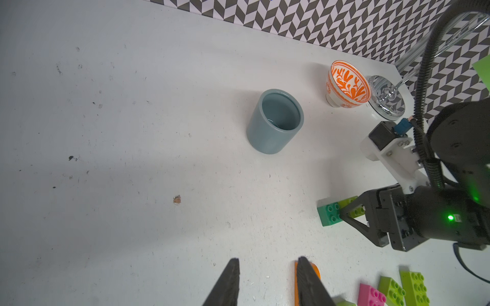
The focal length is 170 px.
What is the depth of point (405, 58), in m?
0.664
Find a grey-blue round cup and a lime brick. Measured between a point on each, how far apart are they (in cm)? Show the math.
Grey-blue round cup: at (278, 117), depth: about 30.9 cm
Lime brick: at (388, 287), depth: about 28.1 cm
Offset across the image: about 32.2 cm
Depth offset = 30.9 - 28.1 = 2.8 cm
Total distance = sqrt(offset across the image^2 + depth offset^2) = sqrt(32.2^2 + 2.8^2) = 32.3 cm
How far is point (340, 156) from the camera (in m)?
0.377
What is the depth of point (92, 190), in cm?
20.7
